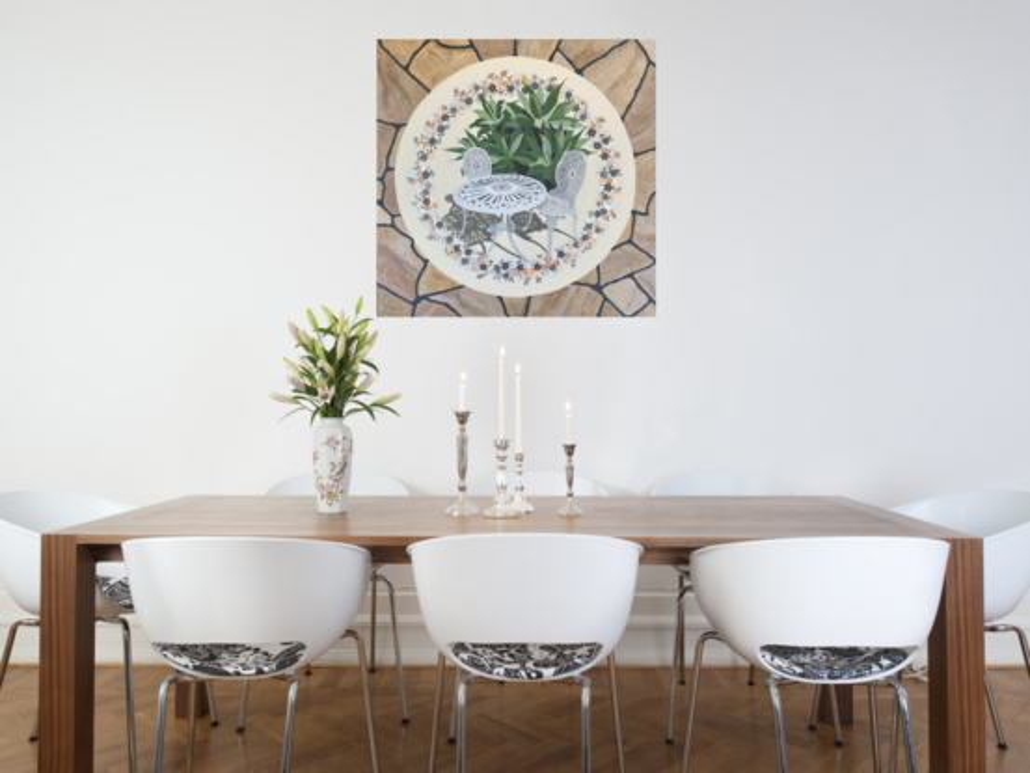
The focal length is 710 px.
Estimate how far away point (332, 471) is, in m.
1.965
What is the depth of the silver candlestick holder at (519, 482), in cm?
205.1
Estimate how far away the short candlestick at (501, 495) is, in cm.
196.5
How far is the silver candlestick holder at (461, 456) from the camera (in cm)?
197.3
